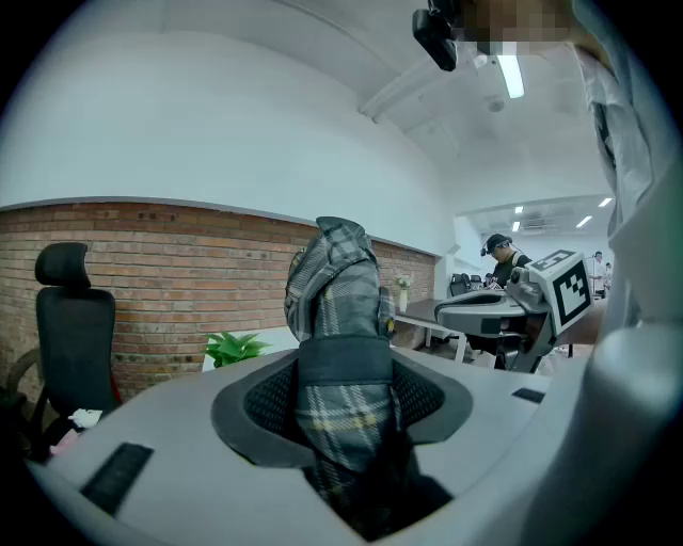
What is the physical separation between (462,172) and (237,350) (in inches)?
142.19

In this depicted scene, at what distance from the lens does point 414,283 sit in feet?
6.876

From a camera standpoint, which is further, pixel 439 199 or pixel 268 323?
pixel 439 199

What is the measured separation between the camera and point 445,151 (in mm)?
2149

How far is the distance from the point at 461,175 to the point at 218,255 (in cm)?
353.7

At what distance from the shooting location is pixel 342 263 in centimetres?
10.4

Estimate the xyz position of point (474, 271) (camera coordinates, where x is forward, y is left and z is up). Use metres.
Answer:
(4.150, -4.050, 0.011)

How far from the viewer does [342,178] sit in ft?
3.811

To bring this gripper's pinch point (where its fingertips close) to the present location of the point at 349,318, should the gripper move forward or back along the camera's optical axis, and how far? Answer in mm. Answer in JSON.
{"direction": "back", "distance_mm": 18}

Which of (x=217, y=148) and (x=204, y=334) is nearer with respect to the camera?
(x=217, y=148)

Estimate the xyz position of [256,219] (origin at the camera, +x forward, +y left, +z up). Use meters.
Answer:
(0.933, 0.550, 0.338)

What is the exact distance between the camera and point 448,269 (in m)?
2.446

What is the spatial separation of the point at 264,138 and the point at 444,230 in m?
2.774

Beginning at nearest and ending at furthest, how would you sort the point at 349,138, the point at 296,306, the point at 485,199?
1. the point at 296,306
2. the point at 349,138
3. the point at 485,199

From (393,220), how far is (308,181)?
92.6 cm

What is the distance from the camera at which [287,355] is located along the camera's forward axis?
95 mm

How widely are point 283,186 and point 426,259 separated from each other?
7.286ft

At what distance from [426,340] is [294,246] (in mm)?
2488

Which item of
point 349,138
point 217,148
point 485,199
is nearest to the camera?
point 217,148

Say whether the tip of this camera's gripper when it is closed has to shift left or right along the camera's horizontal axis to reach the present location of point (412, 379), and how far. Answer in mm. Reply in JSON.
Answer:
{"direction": "right", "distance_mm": 30}

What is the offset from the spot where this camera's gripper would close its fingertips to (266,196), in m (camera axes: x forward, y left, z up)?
(0.723, 0.450, 0.489)

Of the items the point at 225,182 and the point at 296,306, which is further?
the point at 225,182

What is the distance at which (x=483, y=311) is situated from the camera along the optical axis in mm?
145

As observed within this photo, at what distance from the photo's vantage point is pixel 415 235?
5.978 ft

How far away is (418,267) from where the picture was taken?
2.172 meters

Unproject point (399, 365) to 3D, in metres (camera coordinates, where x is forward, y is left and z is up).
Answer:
(0.086, -0.034, -0.056)

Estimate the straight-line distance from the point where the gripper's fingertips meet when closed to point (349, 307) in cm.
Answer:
3.6
